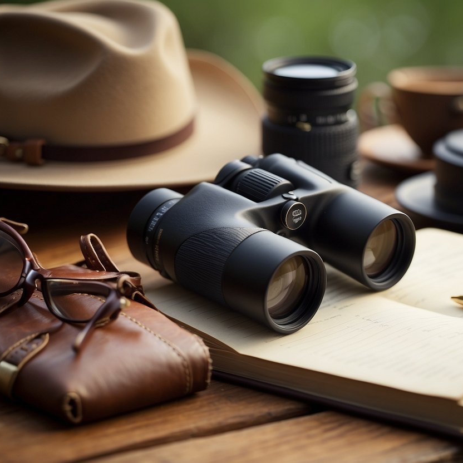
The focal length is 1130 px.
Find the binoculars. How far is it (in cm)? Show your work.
Position in the image: (270, 239)
Edge pixels: (128, 233), (414, 243)
Span in pixels = √((414 - 128)² + (243 - 233)²) = 286 px
Physical span ≈ 16.4 cm
Distance from the camera = focal length · physical span / span in pixels = 1130 · 16.4 / 286 = 64.8 cm
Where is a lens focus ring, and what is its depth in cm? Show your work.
Position in the image: (316, 146)
Edge pixels: (262, 135), (356, 154)
Span in pixels = √((356 - 262)² + (154 - 135)²) = 96 px
Physical span ≈ 6.5 cm
Distance from the camera = focal length · physical span / span in pixels = 1130 · 6.5 / 96 = 76.5 cm
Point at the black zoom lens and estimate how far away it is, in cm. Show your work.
Position in the image: (312, 113)
Edge pixels: (289, 58), (340, 182)
Span in pixels = √((340 - 289)² + (182 - 58)²) = 134 px
Physical span ≈ 9.2 cm
Distance from the camera = focal length · physical span / span in pixels = 1130 · 9.2 / 134 = 77.6 cm
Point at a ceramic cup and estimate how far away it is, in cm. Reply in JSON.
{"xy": [435, 102], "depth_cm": 88.9}
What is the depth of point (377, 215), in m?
0.66
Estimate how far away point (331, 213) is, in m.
0.67
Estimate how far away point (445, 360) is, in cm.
58.7
